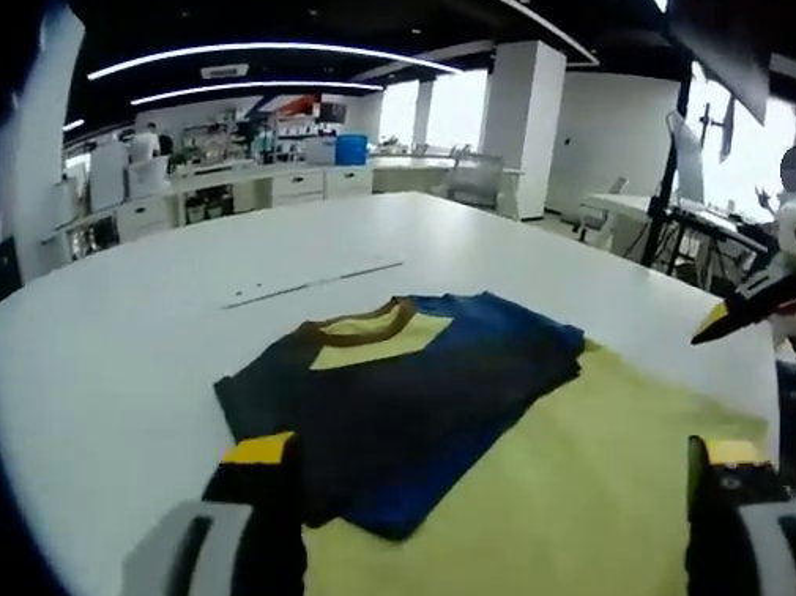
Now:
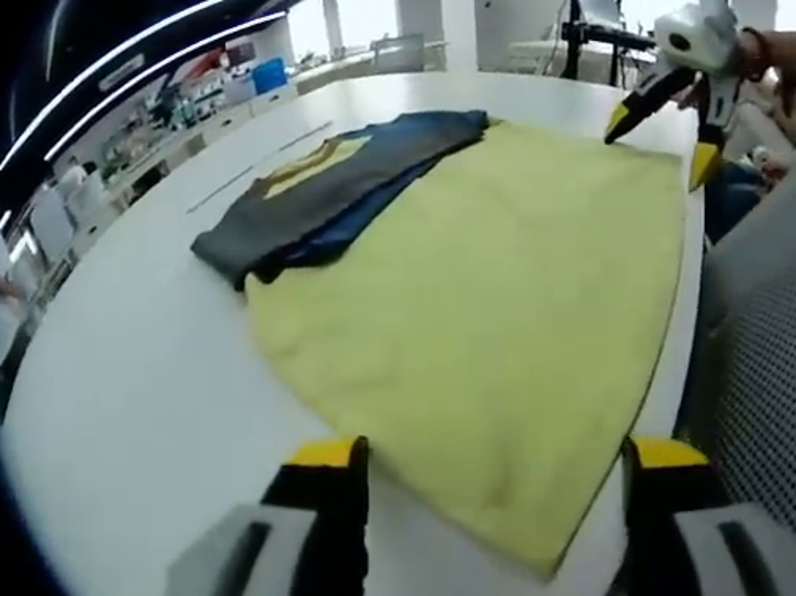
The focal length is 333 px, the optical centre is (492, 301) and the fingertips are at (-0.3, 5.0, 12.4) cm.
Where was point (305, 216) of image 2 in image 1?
[364, 443]
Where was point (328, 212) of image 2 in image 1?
[395, 450]
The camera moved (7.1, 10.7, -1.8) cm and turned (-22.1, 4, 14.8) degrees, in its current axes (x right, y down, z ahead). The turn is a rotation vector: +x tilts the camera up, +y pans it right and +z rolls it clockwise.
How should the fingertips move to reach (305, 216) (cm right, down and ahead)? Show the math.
Same point in image 1: (364, 443)
Lens distortion: too large to triangulate
Estimated depth ~ 23.9 cm
Right of the camera ~ -15.6 cm
Down from the camera ~ -7.0 cm
Offset = (right, down, depth) - fingertips = (-15.6, -7.0, 23.9) - (-0.3, 5.0, 12.4) = (-15.3, -12.0, 11.5) cm
Is that point where the fingertips would close? no
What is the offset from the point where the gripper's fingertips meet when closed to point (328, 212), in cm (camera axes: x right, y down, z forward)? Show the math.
Same point in image 1: (395, 450)
Lens distortion: too large to triangulate
Estimated depth ~ 24.0 cm
Right of the camera ~ -13.3 cm
Down from the camera ~ -7.2 cm
Offset = (right, down, depth) - fingertips = (-13.3, -7.2, 24.0) - (-0.3, 5.0, 12.4) = (-13.0, -12.2, 11.6) cm
Is that point where the fingertips would close? no
